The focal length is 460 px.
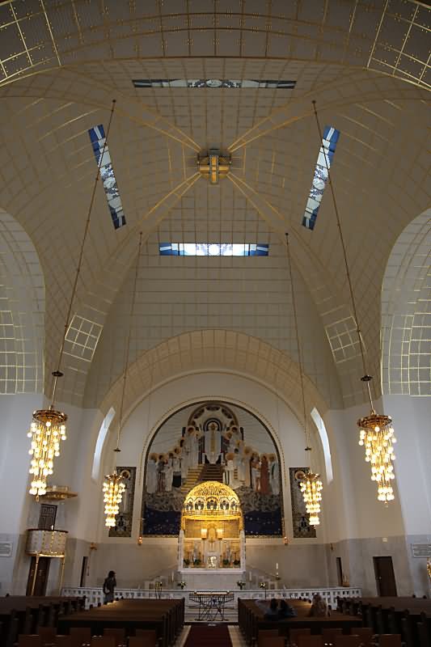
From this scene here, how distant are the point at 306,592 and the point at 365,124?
14.1 metres

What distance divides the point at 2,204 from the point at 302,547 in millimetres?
17062

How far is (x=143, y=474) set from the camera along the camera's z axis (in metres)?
20.5

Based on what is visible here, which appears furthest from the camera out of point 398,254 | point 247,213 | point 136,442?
point 136,442

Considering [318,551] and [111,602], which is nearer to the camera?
[111,602]

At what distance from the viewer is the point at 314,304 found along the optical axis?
1809 centimetres

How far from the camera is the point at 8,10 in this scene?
19.8 ft

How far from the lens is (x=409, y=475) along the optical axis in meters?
14.8

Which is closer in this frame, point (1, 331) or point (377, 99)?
point (377, 99)

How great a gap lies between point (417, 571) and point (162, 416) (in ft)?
39.0

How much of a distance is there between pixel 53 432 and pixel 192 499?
12.0 meters

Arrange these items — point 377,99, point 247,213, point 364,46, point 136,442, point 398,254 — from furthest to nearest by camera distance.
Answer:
point 136,442 → point 247,213 → point 398,254 → point 377,99 → point 364,46

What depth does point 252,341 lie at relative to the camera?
1902 centimetres

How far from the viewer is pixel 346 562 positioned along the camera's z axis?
15.8 metres

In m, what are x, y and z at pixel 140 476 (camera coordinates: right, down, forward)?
(-3.33, 6.78, 20.42)

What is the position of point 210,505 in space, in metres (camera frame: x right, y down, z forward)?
(-0.21, 7.85, 19.97)

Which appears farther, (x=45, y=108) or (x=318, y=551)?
(x=318, y=551)

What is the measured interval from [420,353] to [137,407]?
12594 millimetres

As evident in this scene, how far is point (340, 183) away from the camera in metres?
13.9

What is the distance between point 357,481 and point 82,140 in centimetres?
1420

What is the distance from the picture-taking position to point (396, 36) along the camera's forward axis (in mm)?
6715

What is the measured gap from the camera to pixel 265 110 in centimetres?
1303

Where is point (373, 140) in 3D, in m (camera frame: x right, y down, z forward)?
(4.09, -4.73, 11.93)
